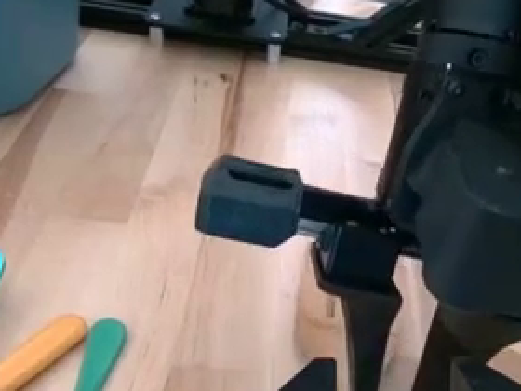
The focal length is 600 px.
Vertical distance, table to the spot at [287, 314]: 0.0 cm
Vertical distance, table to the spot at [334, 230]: 11.7 cm
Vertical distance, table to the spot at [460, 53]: 17.7 cm
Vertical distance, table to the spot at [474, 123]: 16.2 cm
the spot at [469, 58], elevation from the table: 17.6 cm
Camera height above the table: 25.0 cm
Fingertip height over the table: 16.3 cm
